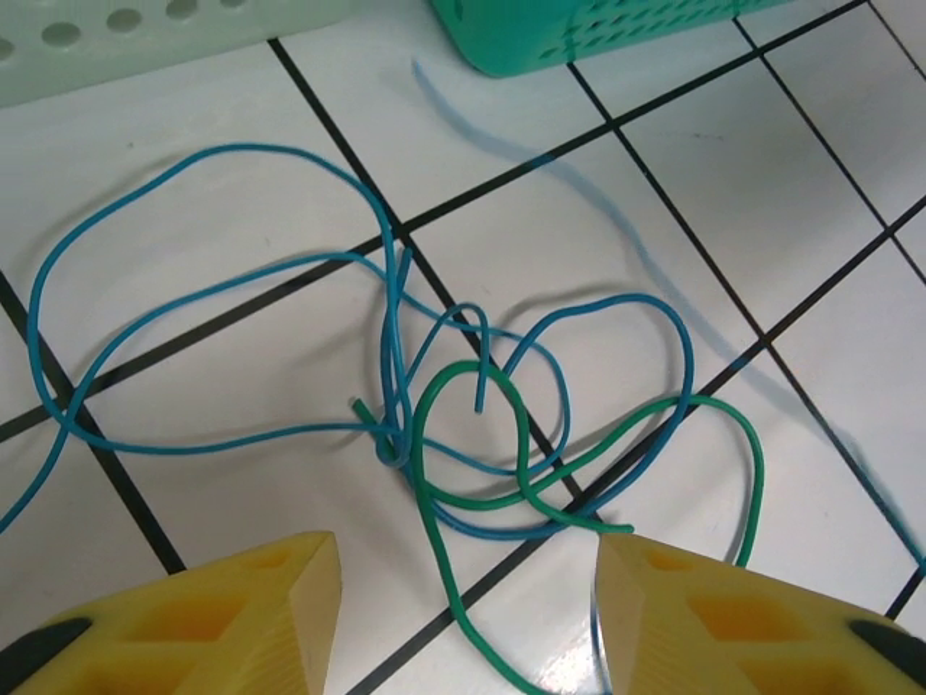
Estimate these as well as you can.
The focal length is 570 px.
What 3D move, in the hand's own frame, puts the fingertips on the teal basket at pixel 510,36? Move 14 millimetres to the right, 81 millimetres up and 137 millimetres forward.
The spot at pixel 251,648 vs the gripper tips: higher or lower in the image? The spot at pixel 251,648 is lower in the image.
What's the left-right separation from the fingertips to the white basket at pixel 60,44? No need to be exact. 101 millimetres to the left, approximately.
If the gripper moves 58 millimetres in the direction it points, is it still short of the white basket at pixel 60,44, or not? Yes.
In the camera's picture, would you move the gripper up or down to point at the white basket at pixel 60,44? Up from the camera's view.
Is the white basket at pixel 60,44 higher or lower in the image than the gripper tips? In the image, the white basket at pixel 60,44 appears higher than the gripper tips.
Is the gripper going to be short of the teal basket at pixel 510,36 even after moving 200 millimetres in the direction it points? No.
